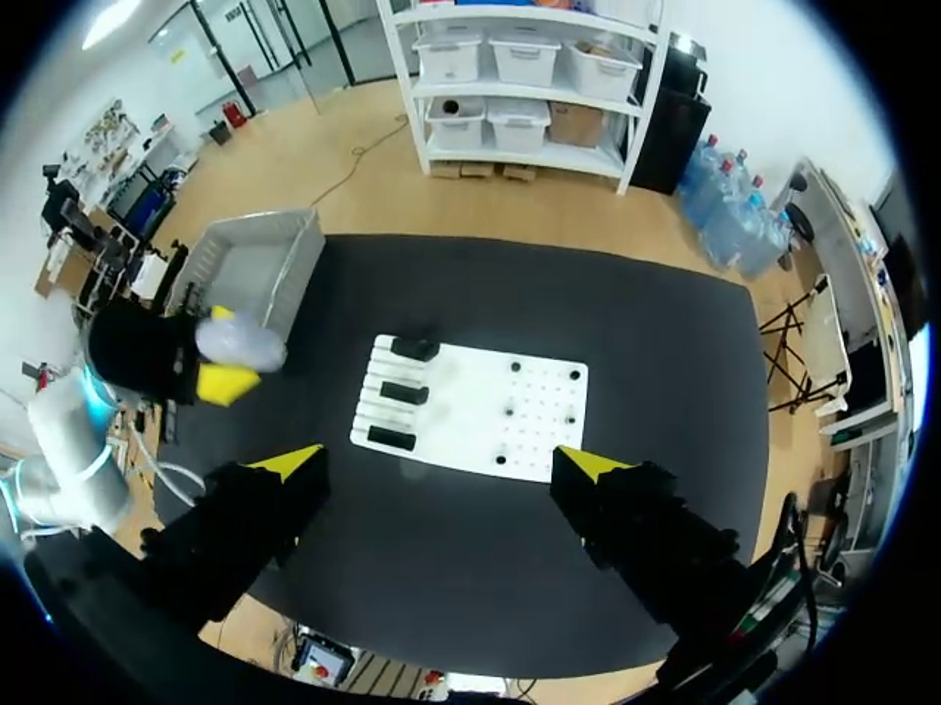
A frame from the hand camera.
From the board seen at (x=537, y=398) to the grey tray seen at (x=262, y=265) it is 568 mm.
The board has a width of 158 mm.
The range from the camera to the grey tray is 539 mm.
